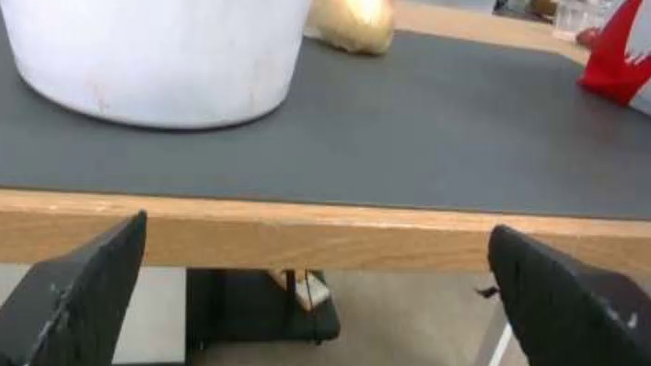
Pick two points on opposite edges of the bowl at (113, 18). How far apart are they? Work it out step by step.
Physical size: about 18.7 cm
Edges: (4, 18), (307, 18)
Size in pixels = 307 - 4 = 303 px
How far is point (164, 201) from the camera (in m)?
0.231
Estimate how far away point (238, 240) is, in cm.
24.0
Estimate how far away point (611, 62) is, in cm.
48.8
